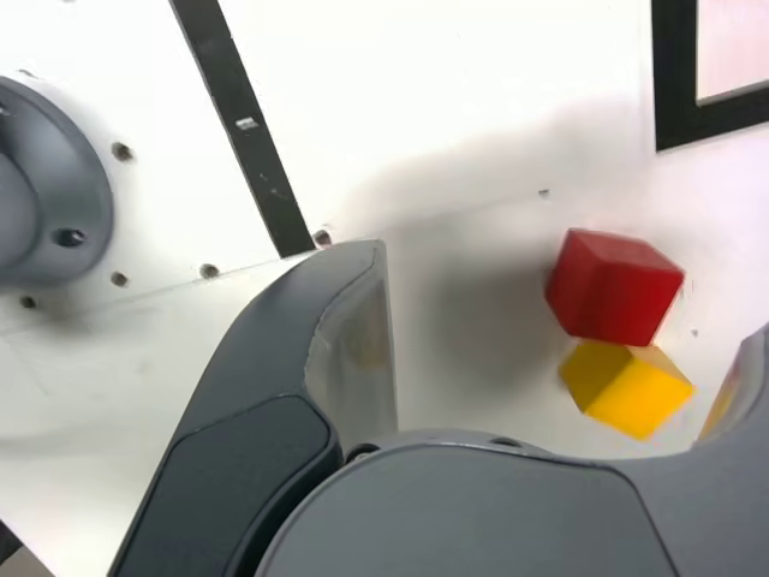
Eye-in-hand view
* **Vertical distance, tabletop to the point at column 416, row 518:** 18.9 cm
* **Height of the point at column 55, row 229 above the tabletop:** 2.0 cm
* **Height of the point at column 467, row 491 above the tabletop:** 18.6 cm
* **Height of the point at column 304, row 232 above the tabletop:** 0.0 cm
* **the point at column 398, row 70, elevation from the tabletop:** 0.0 cm
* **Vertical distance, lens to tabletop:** 22.6 cm
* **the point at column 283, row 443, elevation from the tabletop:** 17.5 cm
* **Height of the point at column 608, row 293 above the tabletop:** 4.2 cm
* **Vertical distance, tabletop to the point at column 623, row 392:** 4.1 cm
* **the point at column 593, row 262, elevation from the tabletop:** 3.6 cm
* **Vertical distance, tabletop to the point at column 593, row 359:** 1.8 cm
